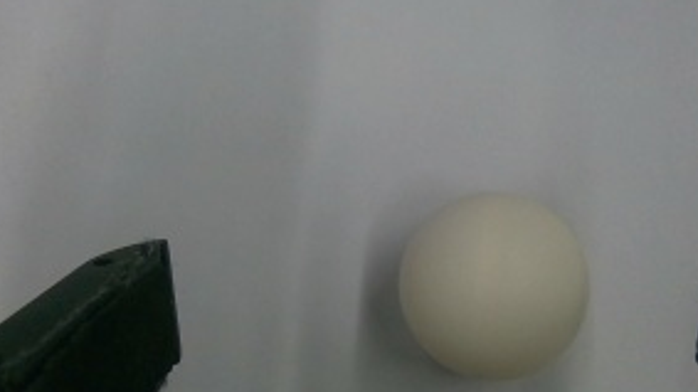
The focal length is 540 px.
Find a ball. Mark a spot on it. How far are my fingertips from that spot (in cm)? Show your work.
Where the fingertips would meet: pixel (435, 260), depth: about 11.4 cm
Ball: pixel (494, 287), depth: about 10.2 cm
Ahead = object depth - fingertip depth = 10.2 - 11.4 = -1.2 cm
Right of the fingertips: about 1.0 cm
Down from the fingertips: about 0.4 cm
Straight-line distance = sqrt(ahead^2 + right^2 + down^2) = sqrt((-1.2)^2 + 1.0^2 + 0.4^2) = 1.6 cm
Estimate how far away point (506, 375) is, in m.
0.110
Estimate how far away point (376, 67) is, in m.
0.149
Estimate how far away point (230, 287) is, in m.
0.144
